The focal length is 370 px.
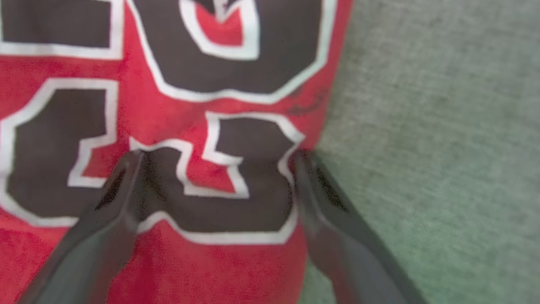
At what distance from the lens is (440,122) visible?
91mm

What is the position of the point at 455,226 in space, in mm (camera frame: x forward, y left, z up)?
(95, -43, -18)

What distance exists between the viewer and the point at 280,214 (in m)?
0.096

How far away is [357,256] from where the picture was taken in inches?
3.01

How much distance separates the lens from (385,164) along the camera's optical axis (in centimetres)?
9.4

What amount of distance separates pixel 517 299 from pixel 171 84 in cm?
9.6

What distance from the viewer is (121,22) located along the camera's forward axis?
8.7cm

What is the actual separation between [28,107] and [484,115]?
0.110 m

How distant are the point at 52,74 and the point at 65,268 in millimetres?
51

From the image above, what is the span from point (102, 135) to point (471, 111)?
0.091 m

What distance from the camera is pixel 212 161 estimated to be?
0.093 m

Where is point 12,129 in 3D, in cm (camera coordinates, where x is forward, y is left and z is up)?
(8.6, 6.6, 0.6)

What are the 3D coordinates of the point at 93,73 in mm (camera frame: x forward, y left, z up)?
(90, 46, 20)

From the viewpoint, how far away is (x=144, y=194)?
96 mm

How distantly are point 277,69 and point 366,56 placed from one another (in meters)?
0.023

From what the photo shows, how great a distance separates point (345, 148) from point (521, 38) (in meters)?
0.044

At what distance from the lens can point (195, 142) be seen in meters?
0.093

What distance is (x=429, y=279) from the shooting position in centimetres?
9.8
